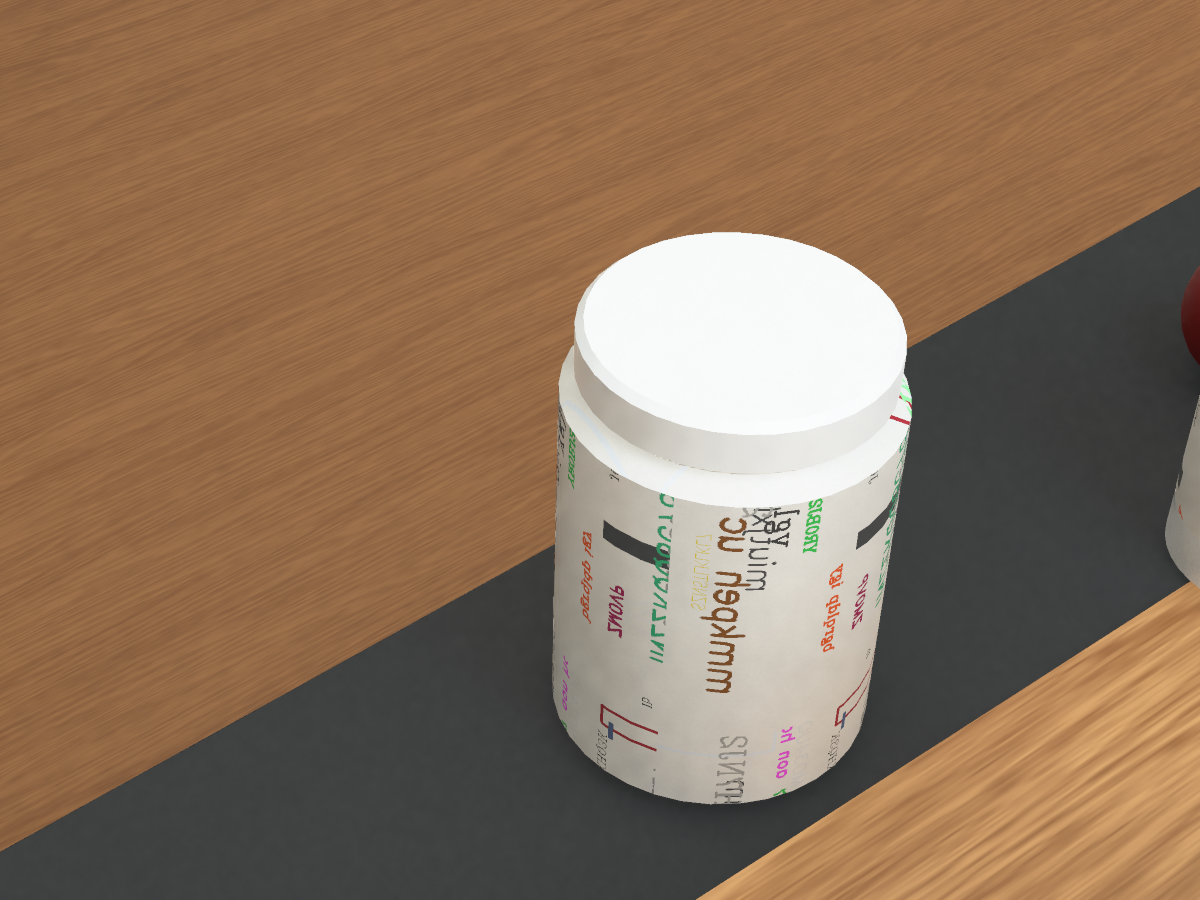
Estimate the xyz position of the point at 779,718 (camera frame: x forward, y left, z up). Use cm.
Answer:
(52.7, -4.3, -6.5)

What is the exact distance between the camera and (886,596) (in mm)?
611

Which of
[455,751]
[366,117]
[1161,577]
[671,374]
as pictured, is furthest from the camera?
[366,117]

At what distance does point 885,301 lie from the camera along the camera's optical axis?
50.6 cm

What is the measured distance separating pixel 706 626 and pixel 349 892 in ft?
0.360

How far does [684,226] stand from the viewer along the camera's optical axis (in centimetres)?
182.7

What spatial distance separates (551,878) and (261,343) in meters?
1.197

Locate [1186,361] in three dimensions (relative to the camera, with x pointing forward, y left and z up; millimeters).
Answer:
(698, -187, 28)

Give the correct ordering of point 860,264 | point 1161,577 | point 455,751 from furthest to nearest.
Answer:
1. point 860,264
2. point 1161,577
3. point 455,751

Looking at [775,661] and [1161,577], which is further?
[1161,577]

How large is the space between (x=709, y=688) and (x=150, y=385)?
3.899 ft

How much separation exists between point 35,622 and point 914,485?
932 mm

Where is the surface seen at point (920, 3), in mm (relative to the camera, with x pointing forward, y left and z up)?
(2135, -313, 436)

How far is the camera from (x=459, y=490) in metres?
1.562

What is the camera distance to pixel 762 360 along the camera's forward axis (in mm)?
488

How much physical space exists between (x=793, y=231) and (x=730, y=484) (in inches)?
53.77

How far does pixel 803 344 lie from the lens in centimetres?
49.3

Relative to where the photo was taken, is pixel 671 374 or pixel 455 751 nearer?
pixel 671 374

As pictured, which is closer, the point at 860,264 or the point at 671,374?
the point at 671,374

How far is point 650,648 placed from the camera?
514 mm

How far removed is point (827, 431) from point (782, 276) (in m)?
0.053

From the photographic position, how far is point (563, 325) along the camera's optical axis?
5.632 ft

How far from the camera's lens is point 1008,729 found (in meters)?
0.572
